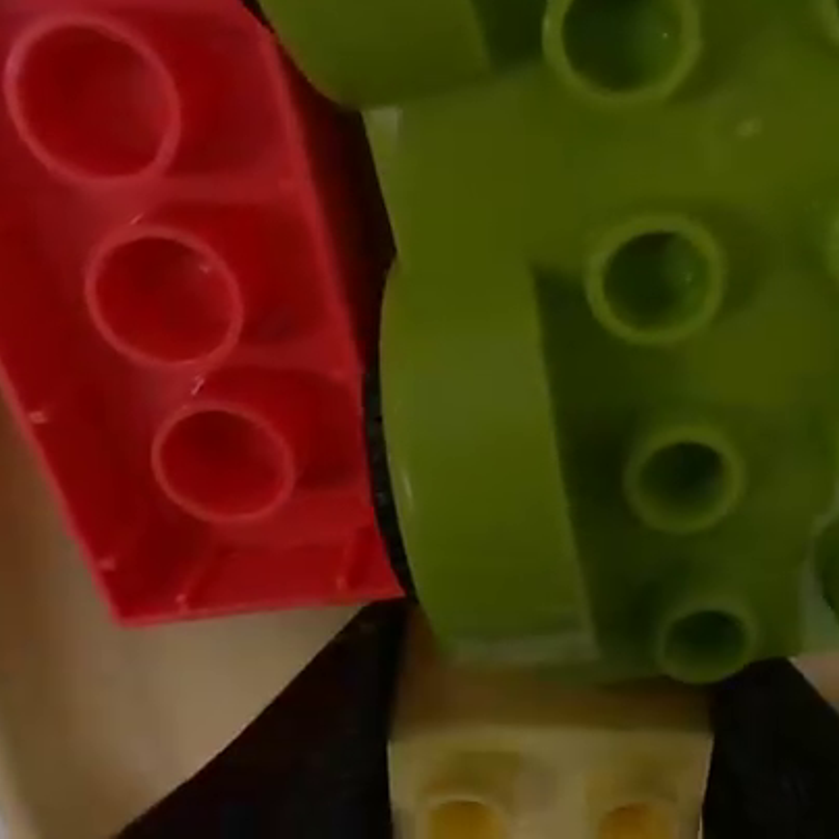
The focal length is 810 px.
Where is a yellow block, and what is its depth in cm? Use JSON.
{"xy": [549, 754], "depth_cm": 7.2}
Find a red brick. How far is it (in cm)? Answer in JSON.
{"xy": [167, 256], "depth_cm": 6.8}
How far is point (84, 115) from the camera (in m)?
0.063
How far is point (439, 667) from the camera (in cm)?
7.7
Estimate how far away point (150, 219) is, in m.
0.064
